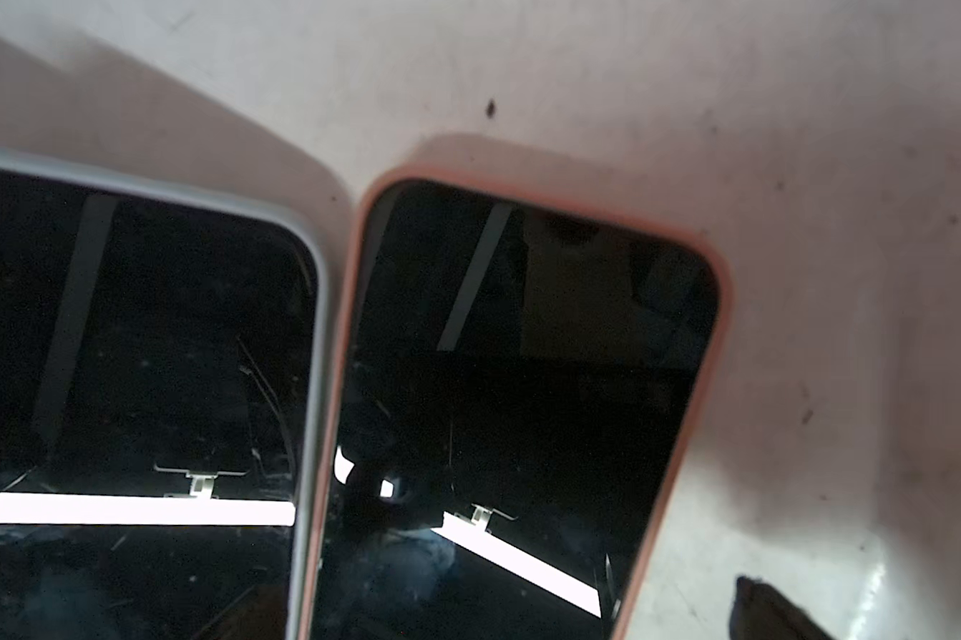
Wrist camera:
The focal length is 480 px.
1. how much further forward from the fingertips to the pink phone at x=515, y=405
Approx. 3.2cm
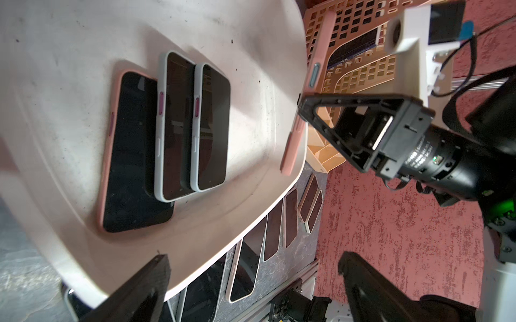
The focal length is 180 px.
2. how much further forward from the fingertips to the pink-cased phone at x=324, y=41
Approx. 13.6cm
